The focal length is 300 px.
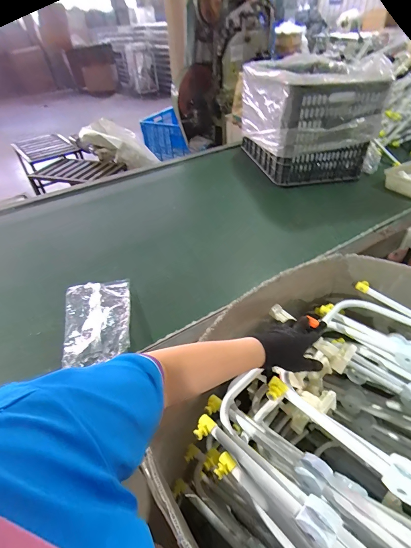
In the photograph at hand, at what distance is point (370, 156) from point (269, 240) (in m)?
0.608

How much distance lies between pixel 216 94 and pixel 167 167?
3.224ft

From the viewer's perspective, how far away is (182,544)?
0.357 metres

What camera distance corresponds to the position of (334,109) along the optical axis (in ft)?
3.684

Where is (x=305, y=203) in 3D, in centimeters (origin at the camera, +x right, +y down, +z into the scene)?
(45.0, -31.8, 133.3)

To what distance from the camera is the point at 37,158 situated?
2.206m

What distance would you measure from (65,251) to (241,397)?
0.837 metres

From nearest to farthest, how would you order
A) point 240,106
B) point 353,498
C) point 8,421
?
1. point 8,421
2. point 353,498
3. point 240,106

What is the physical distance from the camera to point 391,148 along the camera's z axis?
1645 millimetres

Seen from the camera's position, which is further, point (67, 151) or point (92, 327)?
point (67, 151)

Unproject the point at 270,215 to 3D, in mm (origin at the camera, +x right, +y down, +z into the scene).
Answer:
(306, -276, 1394)

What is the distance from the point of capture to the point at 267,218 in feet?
4.620

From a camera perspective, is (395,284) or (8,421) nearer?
(8,421)

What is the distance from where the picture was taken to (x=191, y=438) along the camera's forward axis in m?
0.659

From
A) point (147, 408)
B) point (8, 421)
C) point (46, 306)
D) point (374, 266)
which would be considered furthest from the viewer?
point (46, 306)

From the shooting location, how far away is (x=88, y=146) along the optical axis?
6.888 ft

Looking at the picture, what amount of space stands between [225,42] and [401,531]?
2.273 m

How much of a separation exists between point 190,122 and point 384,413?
82.63 inches

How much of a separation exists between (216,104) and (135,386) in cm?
211.5

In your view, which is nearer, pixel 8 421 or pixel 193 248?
pixel 8 421

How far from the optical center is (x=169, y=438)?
0.569 m

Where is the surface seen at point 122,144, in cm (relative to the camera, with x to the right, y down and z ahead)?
(-58.0, -90.1, 205.6)

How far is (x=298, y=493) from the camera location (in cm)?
41.6
